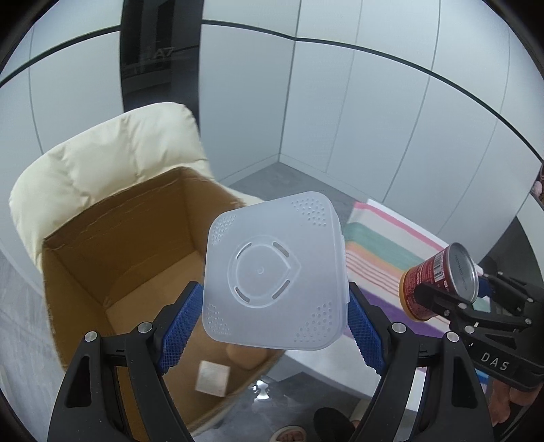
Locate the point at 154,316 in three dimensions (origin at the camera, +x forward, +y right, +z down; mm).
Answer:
(330, -222, 166)

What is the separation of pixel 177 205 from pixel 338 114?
1.225m

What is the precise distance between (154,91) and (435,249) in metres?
2.931

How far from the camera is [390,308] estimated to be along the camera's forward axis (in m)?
0.353

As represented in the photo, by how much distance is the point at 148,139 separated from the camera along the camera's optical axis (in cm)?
38.9

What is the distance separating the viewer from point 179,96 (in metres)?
0.727

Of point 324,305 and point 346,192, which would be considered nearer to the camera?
point 324,305

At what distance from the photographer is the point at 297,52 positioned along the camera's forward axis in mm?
1033

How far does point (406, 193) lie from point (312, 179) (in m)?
0.712

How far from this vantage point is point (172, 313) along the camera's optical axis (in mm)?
80

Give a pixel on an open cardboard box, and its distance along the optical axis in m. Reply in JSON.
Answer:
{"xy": [112, 272], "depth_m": 0.303}

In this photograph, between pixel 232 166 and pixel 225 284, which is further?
pixel 232 166

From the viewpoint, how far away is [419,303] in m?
0.128

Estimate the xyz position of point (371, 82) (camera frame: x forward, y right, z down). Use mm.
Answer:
(890, 590, -861)

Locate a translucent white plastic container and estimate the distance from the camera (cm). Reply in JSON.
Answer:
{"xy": [272, 275], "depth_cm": 10.1}

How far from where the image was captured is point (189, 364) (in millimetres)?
280

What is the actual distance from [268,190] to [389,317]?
1.152m

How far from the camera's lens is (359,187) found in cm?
134.7

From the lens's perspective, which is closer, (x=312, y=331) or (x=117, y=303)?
(x=312, y=331)
